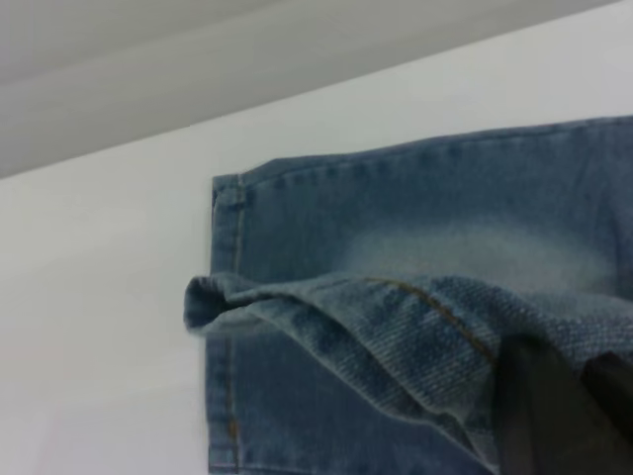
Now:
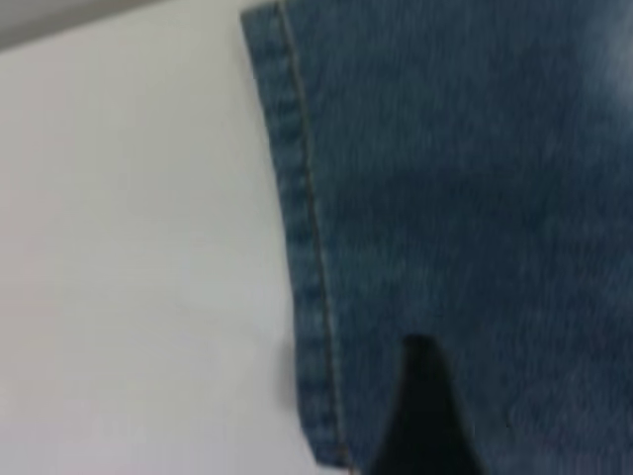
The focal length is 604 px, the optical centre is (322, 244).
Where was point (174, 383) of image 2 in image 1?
[82, 380]
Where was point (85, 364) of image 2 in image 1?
[18, 376]
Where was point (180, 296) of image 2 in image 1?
[89, 324]
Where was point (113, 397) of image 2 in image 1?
[37, 395]
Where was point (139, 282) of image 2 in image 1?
[61, 318]
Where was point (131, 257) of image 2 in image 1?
[56, 303]
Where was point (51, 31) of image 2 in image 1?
[12, 179]
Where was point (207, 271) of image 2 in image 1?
[108, 307]
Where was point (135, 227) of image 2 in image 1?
[61, 285]
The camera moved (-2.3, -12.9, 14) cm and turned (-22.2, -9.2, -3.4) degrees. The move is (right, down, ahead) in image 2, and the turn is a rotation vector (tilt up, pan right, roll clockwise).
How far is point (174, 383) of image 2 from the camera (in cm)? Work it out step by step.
Match in image 1: (82, 380)
Lens distortion: small
Corrected for the turn = (82, 380) rotated by (22.2, 9.2, 3.4) degrees = (190, 131)
Parallax in y = 131 − 383 = -252 px
Pixels from centre = 131 − 244 = -113 px
Depth = (focal length × move down − pixels from centre × move ahead) ÷ parallax = (604 × (-12.9) − (-113) × 14) ÷ (-252) = (-7791.6 − (-1582)) ÷ (-252) = -6209.6 ÷ (-252) = 24.6 cm
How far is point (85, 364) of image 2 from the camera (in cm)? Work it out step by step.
Match in image 1: (18, 376)
Lens distortion: small
Corrected for the turn = (18, 376) rotated by (22.2, 9.2, 3.4) degrees = (133, 123)
Parallax in y = 123 − 364 = -241 px
Pixels from centre = 123 − 244 = -121 px
Depth = (focal length × move down − pixels from centre × move ahead) ÷ parallax = (604 × (-12.9) − (-121) × 14) ÷ (-241) = (-7791.6 − (-1694)) ÷ (-241) = -6097.6 ÷ (-241) = 25.3 cm
